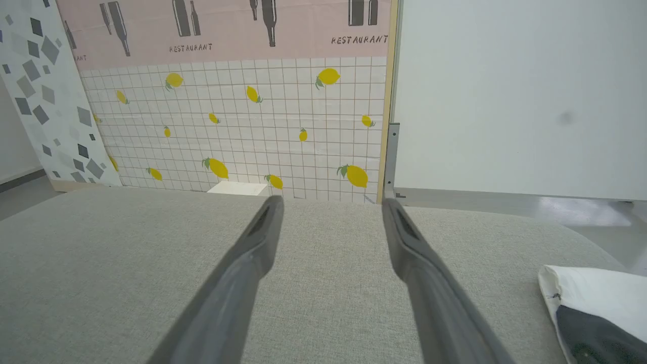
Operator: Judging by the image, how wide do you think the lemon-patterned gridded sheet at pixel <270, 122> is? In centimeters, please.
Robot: 47.4 cm
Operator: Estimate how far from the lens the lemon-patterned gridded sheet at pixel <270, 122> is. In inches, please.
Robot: 36.9 in
